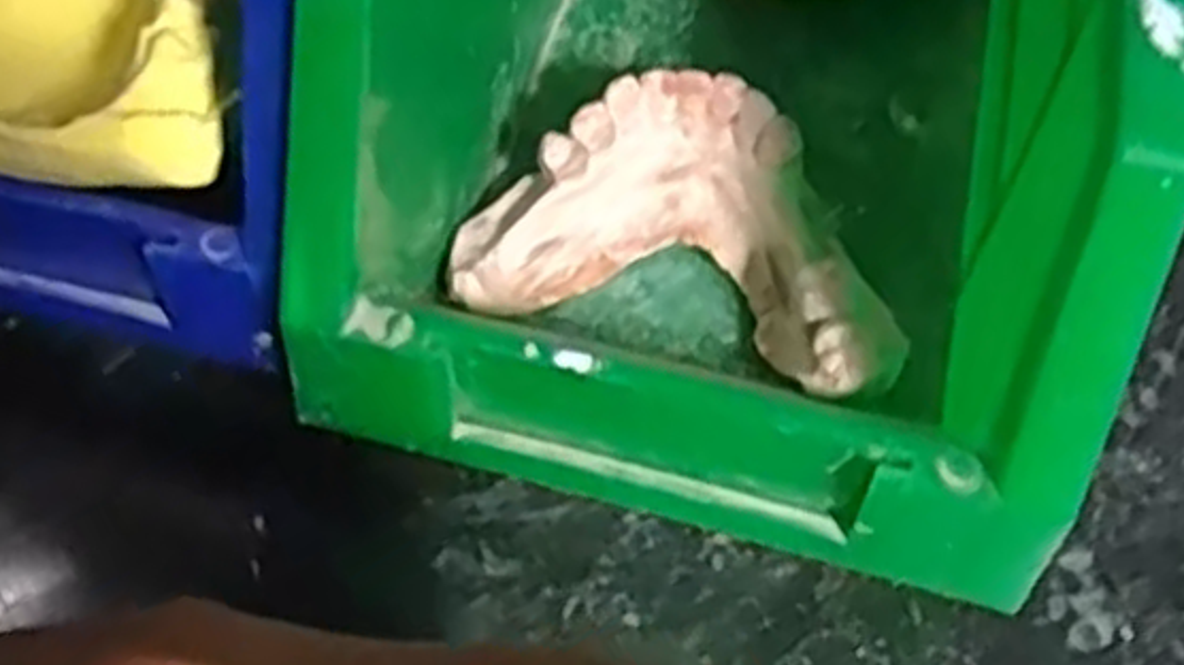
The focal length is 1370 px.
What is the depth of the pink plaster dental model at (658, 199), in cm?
21.9
